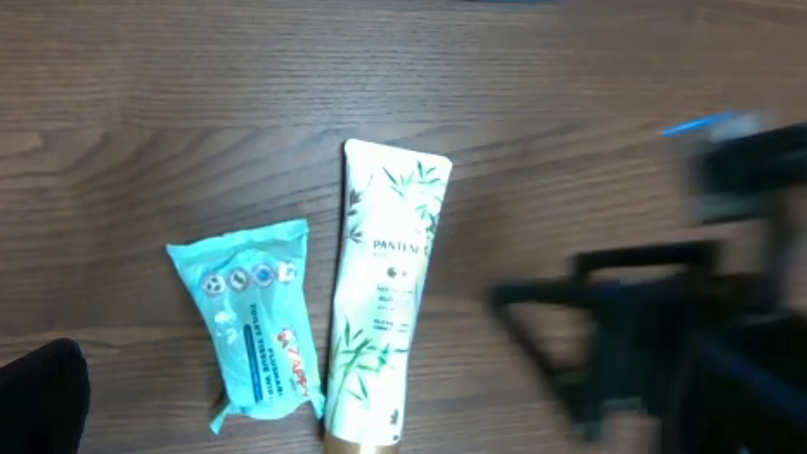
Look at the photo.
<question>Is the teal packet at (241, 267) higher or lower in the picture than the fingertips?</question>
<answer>Higher.</answer>
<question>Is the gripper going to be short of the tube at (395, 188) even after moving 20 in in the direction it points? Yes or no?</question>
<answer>no</answer>
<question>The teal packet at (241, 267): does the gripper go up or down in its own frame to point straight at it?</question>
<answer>Down.</answer>
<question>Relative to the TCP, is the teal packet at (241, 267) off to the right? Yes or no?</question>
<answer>no</answer>
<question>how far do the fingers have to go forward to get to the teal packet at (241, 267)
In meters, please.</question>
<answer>0.216 m.</answer>
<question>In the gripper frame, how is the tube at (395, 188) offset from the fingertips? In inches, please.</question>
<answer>0.5 in right; 3.9 in down; 10.2 in forward.</answer>
